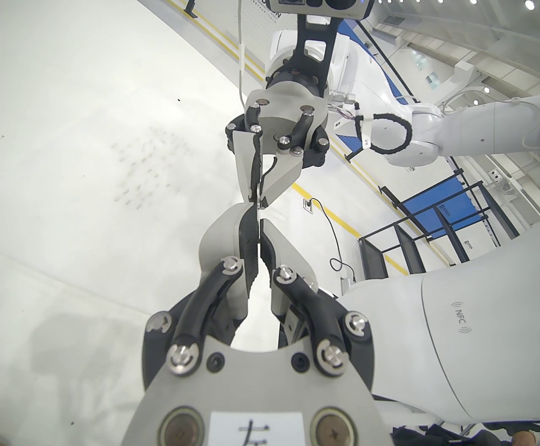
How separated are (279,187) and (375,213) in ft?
12.333

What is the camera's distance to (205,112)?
0.381 meters

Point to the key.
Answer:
(259, 215)

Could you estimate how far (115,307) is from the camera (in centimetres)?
17.0

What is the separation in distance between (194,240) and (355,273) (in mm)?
2050

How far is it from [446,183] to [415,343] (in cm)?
477.3

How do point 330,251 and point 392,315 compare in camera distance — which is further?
point 330,251

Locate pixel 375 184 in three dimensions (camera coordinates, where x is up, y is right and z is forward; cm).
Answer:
(86.1, 248.5, 438.1)

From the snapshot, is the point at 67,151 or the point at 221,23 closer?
the point at 67,151

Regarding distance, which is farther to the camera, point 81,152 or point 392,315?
point 392,315

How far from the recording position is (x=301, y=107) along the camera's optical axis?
16.8cm

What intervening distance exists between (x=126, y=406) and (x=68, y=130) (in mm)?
272

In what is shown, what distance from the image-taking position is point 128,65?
0.304m

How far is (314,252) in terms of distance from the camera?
1716 millimetres

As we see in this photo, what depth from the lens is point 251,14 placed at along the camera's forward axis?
2.205 metres

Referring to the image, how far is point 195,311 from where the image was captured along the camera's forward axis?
0.227 ft

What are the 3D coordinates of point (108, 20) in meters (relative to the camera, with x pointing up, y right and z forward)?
(0.364, -0.276, 0.319)

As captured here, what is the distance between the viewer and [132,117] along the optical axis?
0.869ft
